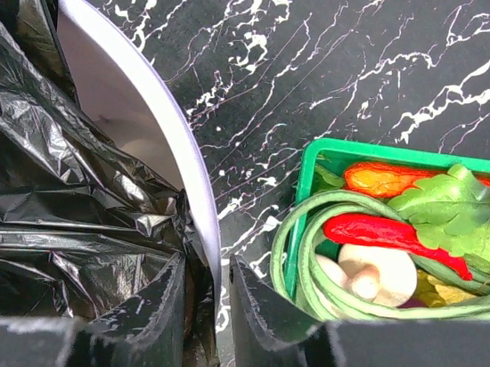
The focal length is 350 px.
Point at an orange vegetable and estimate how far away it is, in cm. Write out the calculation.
Location: (373, 178)
Endpoints: (390, 197), (394, 164)
Size in the image = √((394 - 390)² + (197 - 164)²) = 33 px
Real size ≈ 3.2 cm
Distance from the camera = focal length × real size / size in the image = 350 × 3.2 / 33 = 33.9 cm
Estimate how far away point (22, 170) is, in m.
0.142
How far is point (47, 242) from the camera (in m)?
0.151
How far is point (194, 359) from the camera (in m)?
0.133
